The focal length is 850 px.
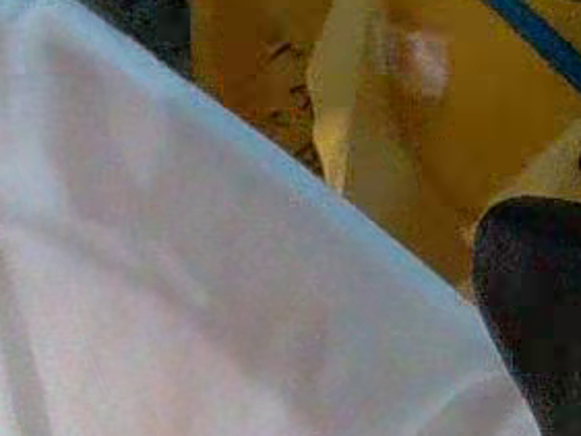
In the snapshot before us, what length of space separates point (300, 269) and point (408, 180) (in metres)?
0.217

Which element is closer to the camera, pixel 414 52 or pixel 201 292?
pixel 201 292

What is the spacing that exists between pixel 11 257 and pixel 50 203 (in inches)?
0.77

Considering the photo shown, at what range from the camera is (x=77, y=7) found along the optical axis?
0.588ft

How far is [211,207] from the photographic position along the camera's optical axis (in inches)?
7.63

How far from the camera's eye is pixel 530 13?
316mm

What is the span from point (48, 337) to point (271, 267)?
2.75 inches

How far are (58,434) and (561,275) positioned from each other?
18.9 cm

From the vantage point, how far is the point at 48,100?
186 millimetres

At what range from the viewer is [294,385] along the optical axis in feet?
0.698

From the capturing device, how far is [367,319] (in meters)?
0.196

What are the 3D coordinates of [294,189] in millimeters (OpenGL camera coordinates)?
(0, 6, -186)

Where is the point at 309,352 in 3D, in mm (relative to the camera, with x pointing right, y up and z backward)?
(4, -32, -206)

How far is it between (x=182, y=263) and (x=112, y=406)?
59 mm

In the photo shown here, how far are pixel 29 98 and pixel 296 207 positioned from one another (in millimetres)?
65

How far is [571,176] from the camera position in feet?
0.935

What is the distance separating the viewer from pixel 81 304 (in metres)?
0.218

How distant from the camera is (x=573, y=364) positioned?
91 mm

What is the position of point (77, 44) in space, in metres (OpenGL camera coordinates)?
(-0.047, 0.038, -0.179)
